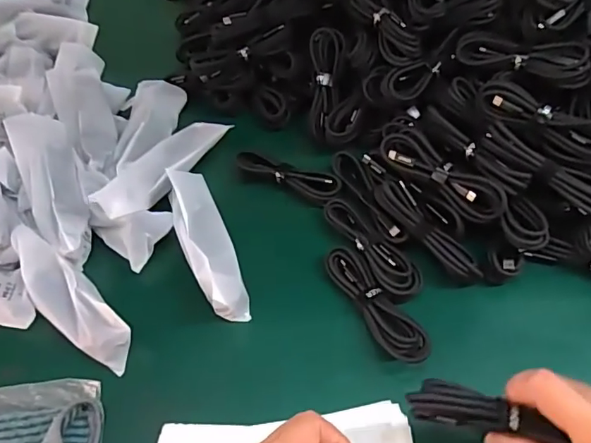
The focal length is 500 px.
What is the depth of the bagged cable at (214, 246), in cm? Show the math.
Edges: (177, 170), (237, 322)
Physical size ≈ 14.3 cm
Apparent size = sqrt((237 - 177)^2 + (322 - 170)^2) = 163 px
Distance = focal length * physical size / apparent size = 500 * 14.3 / 163 = 43.9 cm
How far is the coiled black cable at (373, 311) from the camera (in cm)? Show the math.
Edges: (329, 253), (422, 361)
Physical size ≈ 11.5 cm
Apparent size = sqrt((422 - 329)^2 + (361 - 253)^2) = 143 px
Distance = focal length * physical size / apparent size = 500 * 11.5 / 143 = 40.2 cm
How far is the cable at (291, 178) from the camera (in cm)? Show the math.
Edges: (237, 162), (340, 191)
Physical size ≈ 10.3 cm
Apparent size = sqrt((340 - 237)^2 + (191 - 162)^2) = 107 px
Distance = focal length * physical size / apparent size = 500 * 10.3 / 107 = 48.1 cm
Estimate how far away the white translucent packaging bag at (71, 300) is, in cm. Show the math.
Edges: (11, 243), (128, 353)
Physical size ≈ 13.4 cm
Apparent size = sqrt((128 - 11)^2 + (353 - 243)^2) = 161 px
Distance = focal length * physical size / apparent size = 500 * 13.4 / 161 = 41.6 cm
